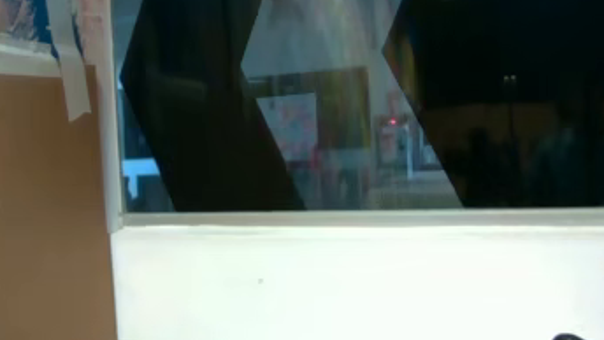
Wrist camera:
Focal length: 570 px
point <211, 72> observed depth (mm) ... 842
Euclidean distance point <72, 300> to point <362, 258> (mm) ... 398
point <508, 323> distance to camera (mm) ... 708
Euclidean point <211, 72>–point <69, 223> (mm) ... 296
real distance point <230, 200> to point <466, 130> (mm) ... 344
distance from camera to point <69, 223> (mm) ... 761
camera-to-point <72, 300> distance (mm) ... 764
